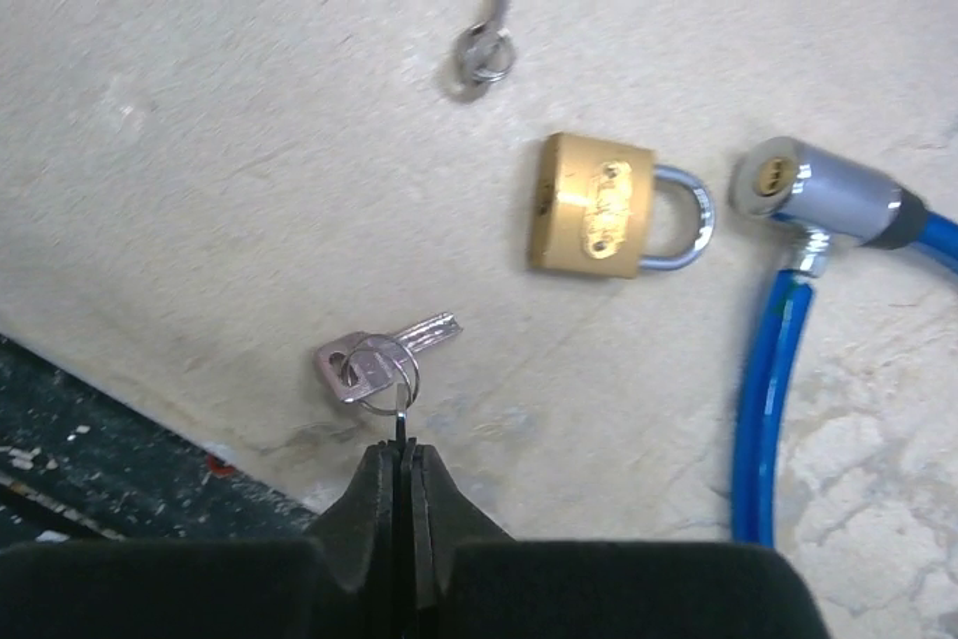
[INFO] width of the brass padlock at (x=596, y=178): 35 mm
[INFO] camera range to the key at (x=369, y=369): 160 mm
